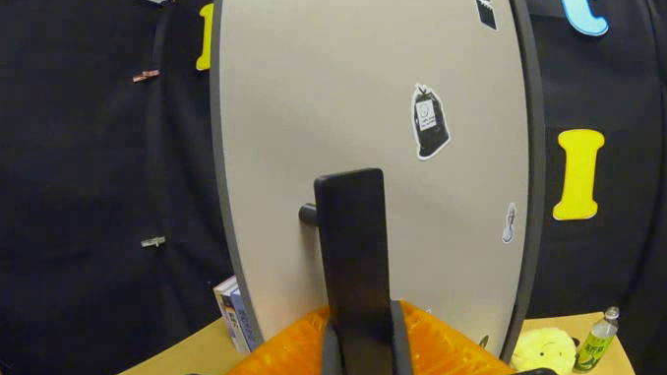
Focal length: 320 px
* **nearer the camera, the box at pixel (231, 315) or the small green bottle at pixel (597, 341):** the small green bottle
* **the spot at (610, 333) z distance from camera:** 375 millimetres
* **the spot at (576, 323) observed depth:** 596 millimetres
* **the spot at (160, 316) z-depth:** 965 millimetres
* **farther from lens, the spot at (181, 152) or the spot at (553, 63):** the spot at (181, 152)
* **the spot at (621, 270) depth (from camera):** 710 millimetres
